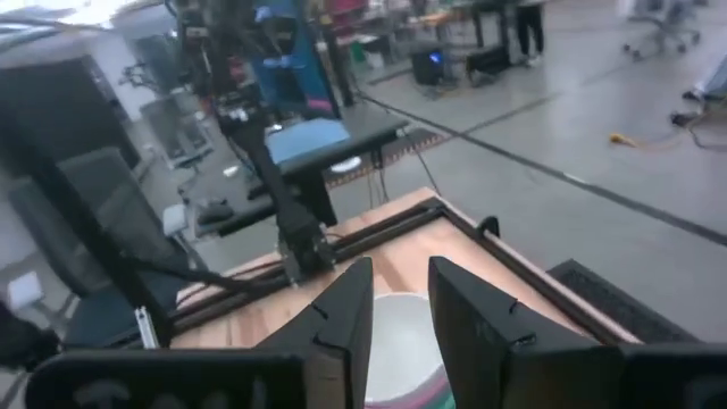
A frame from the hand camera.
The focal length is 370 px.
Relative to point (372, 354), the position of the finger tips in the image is higher.
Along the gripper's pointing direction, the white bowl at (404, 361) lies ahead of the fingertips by 0.260 m.
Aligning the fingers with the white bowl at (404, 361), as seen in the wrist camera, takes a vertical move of 0.281 m down.
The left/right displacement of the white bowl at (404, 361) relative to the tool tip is 0.039 m right.
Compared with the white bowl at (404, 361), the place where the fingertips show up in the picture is higher.
